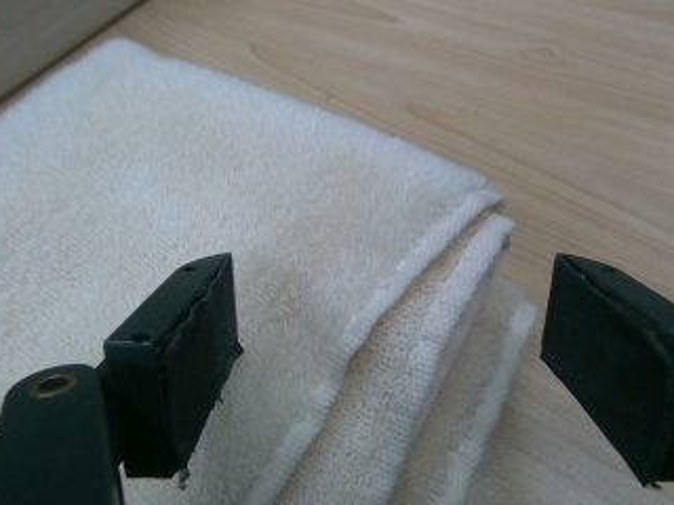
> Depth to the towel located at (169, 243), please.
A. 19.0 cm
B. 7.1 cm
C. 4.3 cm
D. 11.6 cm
D. 11.6 cm
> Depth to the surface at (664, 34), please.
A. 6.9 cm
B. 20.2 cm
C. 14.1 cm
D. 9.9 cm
B. 20.2 cm
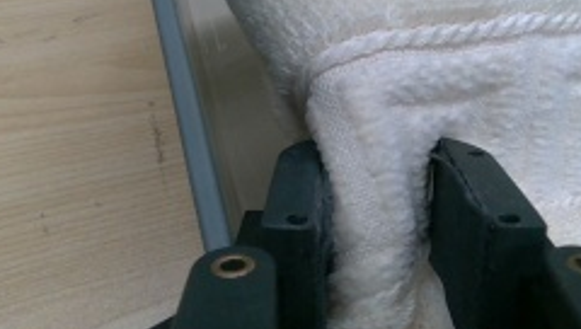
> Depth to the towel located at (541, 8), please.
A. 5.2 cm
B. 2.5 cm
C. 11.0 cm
C. 11.0 cm
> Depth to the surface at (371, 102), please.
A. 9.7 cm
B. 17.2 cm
A. 9.7 cm
